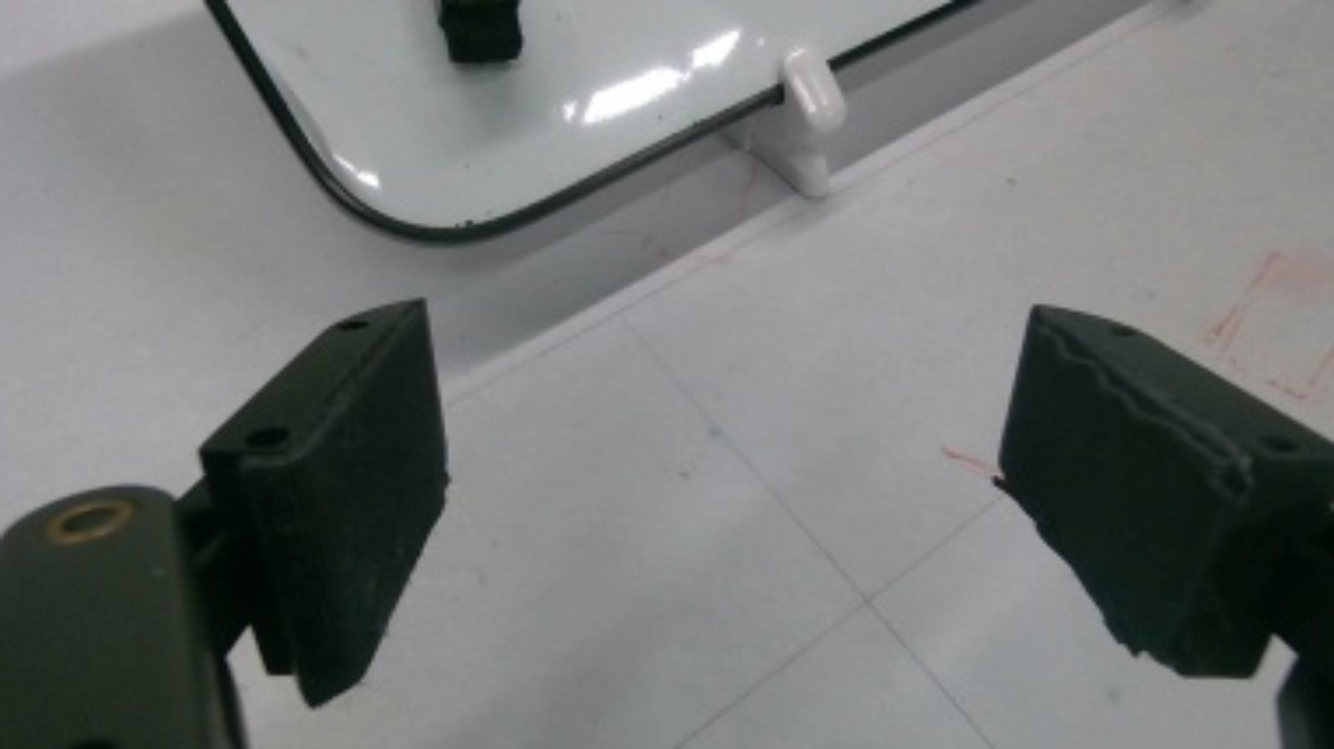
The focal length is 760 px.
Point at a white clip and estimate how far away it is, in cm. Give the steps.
Location: (779, 131)
Edge pixels: (774, 168), (838, 84)
Size in the image = √((838 − 774)² + (168 − 84)²) = 106 px
Physical size ≈ 2.9 cm
Distance from the camera = focal length × physical size / size in the image = 760 × 2.9 / 106 = 20.8 cm
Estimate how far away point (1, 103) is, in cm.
24.5
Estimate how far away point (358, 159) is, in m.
0.157
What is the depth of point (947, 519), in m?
0.163
